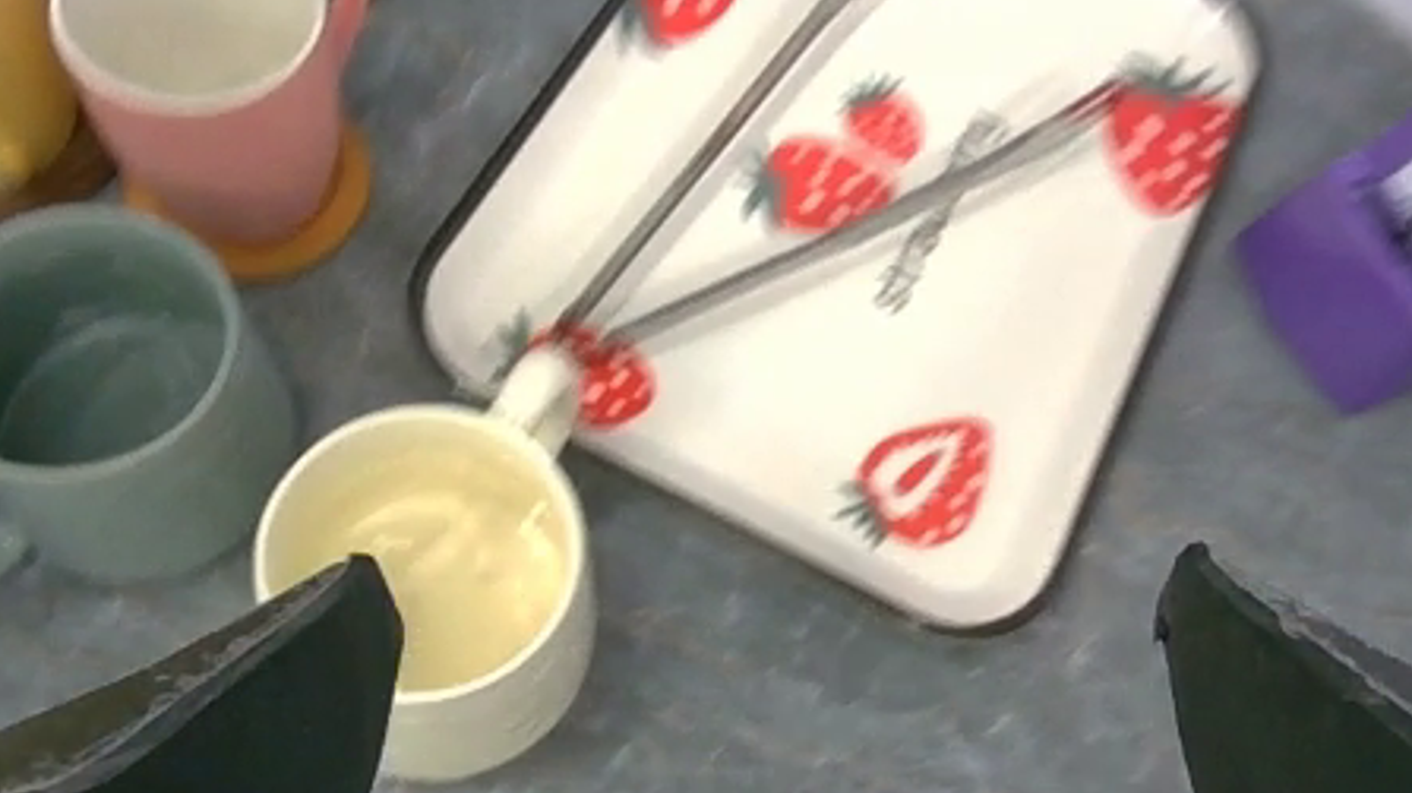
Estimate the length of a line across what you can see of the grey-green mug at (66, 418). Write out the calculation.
Real size ≈ 11.7 cm
Edges: (45, 212), (83, 577)
Size in the image = √((83 - 45)² + (577 - 212)²) = 367 px
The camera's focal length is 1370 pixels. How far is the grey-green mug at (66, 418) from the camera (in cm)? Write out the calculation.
Depth = focal length × real size / size in the image = 1370 × 11.7 / 367 = 43.7 cm
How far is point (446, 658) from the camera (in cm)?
43.4
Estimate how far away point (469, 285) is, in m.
0.522
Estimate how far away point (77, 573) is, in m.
0.452
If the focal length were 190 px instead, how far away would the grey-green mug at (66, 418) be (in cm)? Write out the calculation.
Depth = focal length × real size / size in the image = 190 × 11.7 / 367 = 6.1 cm
